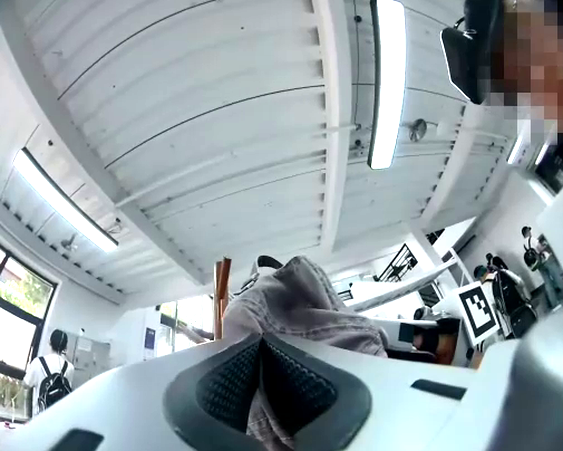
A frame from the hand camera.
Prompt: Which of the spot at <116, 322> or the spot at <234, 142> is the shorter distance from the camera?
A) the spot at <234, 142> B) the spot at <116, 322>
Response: A

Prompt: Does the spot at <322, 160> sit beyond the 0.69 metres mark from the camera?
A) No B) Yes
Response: B

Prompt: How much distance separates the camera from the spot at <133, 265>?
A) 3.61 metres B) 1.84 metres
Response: B

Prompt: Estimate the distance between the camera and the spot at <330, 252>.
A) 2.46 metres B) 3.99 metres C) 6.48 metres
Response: A

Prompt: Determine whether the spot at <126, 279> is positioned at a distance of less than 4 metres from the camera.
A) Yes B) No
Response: A

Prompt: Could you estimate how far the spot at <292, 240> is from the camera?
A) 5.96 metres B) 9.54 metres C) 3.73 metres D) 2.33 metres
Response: D

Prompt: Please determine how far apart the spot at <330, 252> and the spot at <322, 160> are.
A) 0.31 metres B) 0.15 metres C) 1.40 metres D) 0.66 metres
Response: C

